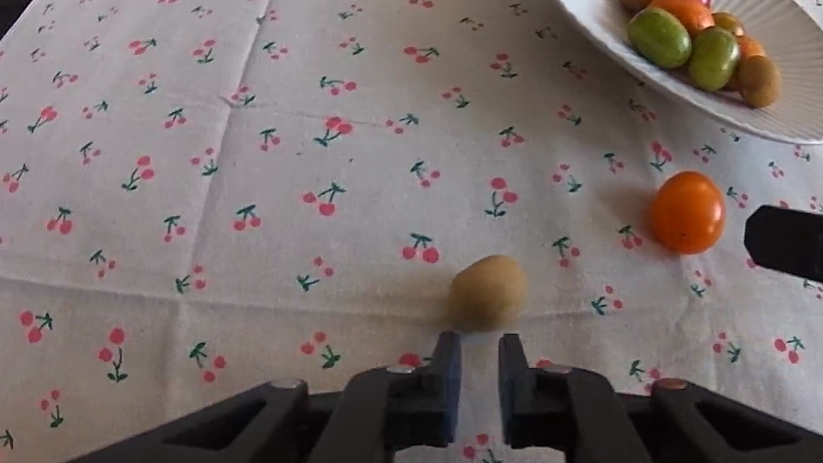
- Does the small brown kiwi-like fruit at 488,292 measure less than 4cm in width? Answer in JSON.
- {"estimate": true}
- Where the small brown kiwi-like fruit at 488,292 currently is, that's where the orange tomato at 686,215 should go; what's the move in the camera's left/right, up/down and forward/back directions? (Unit: centimetres) Positive means left and up and forward. Answer in JSON.
- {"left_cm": 8.1, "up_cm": -2.5, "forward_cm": -3.3}
